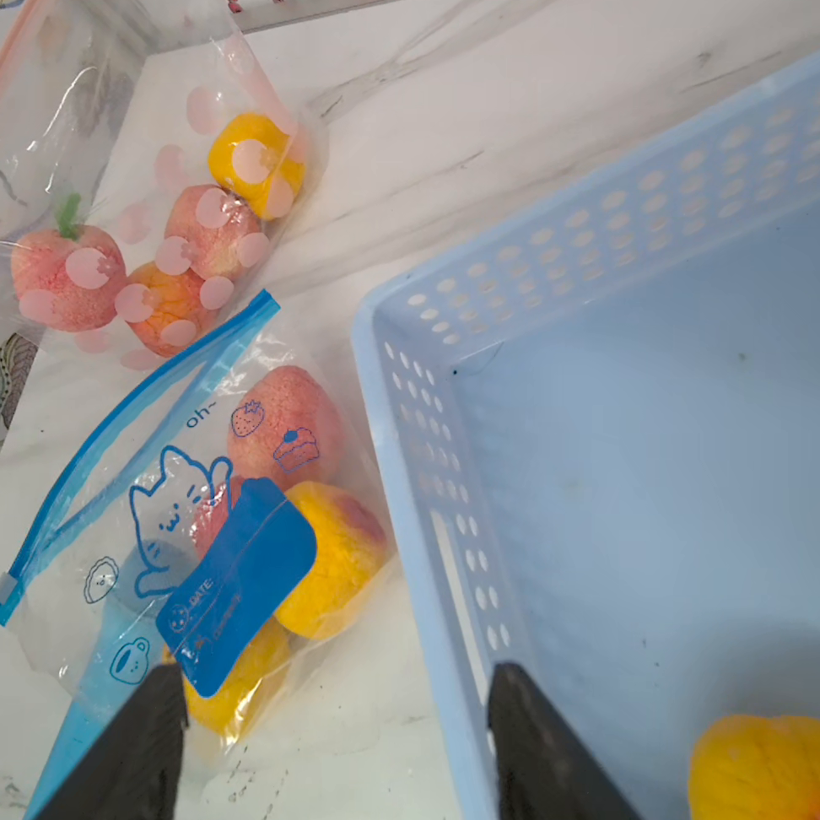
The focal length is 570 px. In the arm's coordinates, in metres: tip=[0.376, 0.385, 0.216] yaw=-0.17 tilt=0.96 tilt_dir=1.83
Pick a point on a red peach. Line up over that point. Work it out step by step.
Red peach: at (284, 435)
Spot straight below the gripper: (559, 654)
Gap right in the picture ~ -0.109 m
Gap up in the picture ~ 0.093 m
Picture right, in the arm's axes = (cos(yaw), sin(yaw)) = (cos(-0.17), sin(-0.17)) = (0.986, -0.169)
Picture up, in the arm's axes = (-sin(yaw), cos(yaw)) = (0.169, 0.986)
Move = gap right * picture right + gap up * picture up = -0.109 * (0.986, -0.169) + 0.093 * (0.169, 0.986) = (-0.092, 0.110) m
Target = tip + move = (0.376, 0.385) + (-0.092, 0.110) = (0.284, 0.495) m
Distance to move = sqrt((-0.092)**2 + 0.110**2) = 0.143 m
Lined up already (within 0.02 m)? 0.143 >= 0.02, so no
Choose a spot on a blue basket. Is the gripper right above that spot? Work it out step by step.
Blue basket: at (763, 407)
Spot straight below the gripper: (559, 654)
Gap right in the picture ~ 0.093 m
Gap up in the picture ~ 0.090 m
Picture right, in the arm's axes = (cos(yaw), sin(yaw)) = (cos(-0.17), sin(-0.17)) = (0.986, -0.169)
Picture up, in the arm's axes = (-sin(yaw), cos(yaw)) = (0.169, 0.986)
Move = gap right * picture right + gap up * picture up = 0.093 * (0.986, -0.169) + 0.090 * (0.169, 0.986) = (0.107, 0.073) m
Target = tip + move = (0.376, 0.385) + (0.107, 0.073) = (0.483, 0.458) m
Distance to move = sqrt(0.107**2 + 0.073**2) = 0.130 m
Lined up (within 0.02 m)? 0.130 >= 0.02, so no
